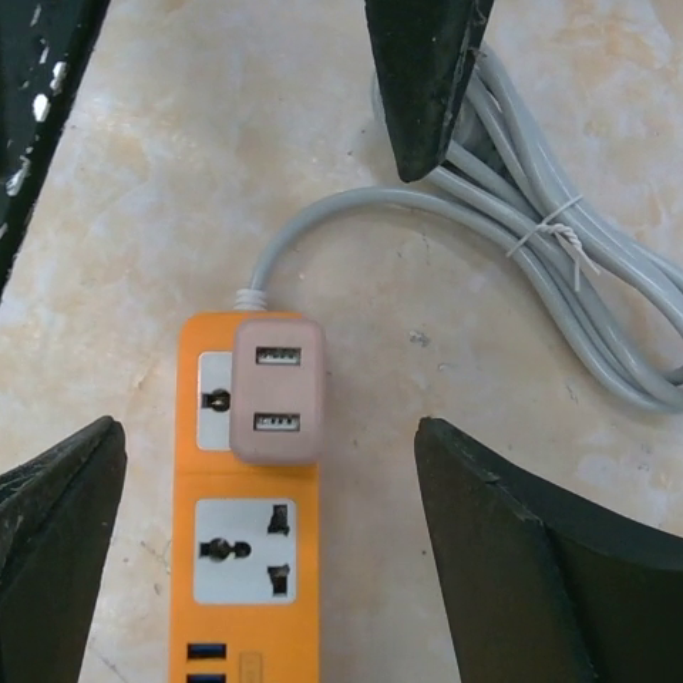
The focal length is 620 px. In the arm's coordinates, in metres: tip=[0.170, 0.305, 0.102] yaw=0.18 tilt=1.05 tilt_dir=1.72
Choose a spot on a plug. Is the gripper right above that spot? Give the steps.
Plug: pixel (275, 430)
Spot straight below the gripper: (272, 432)
Error right in the image ~ 0.001 m
Error up in the image ~ 0.001 m
Image right, in the arm's axes = (cos(yaw), sin(yaw)) = (cos(0.18), sin(0.18)) = (0.984, 0.179)
Image up, in the arm's axes = (-sin(yaw), cos(yaw)) = (-0.179, 0.984)
Move = error right * image right + error up * image up = 0.001 * (0.984, 0.179) + 0.001 * (-0.179, 0.984) = (0.001, 0.001) m
Target = tip + move = (0.170, 0.305) + (0.001, 0.001) = (0.171, 0.306) m
Length of the move = sqrt(0.001**2 + 0.001**2) = 0.001 m
Lined up (within 0.02 m)? 0.001 < 0.02, so yes
